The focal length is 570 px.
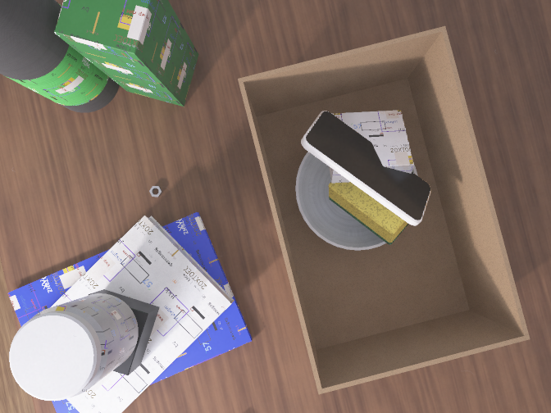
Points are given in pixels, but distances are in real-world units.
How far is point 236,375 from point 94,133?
34.2cm

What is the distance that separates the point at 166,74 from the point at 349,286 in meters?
0.32

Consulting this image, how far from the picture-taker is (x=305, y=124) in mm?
698

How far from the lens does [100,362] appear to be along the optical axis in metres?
0.50

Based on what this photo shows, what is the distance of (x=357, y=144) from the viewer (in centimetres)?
58.5

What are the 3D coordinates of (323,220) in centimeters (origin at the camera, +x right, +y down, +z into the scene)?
(5.7, 1.7, 67.5)

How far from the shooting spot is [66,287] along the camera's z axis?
27.26 inches

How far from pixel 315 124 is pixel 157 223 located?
23.9 centimetres

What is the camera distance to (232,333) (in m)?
0.68

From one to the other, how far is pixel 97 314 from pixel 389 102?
0.41 m

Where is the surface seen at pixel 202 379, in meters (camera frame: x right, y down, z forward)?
(-0.088, 0.209, 0.694)

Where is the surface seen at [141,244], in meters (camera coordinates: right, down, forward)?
(-0.153, 0.043, 0.659)

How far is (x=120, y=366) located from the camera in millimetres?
605

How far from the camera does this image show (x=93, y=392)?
65.5cm

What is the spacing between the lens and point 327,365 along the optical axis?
1.957 feet

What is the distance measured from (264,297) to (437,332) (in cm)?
20.7

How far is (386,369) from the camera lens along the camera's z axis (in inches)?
20.74

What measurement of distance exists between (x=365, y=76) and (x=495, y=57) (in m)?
0.19
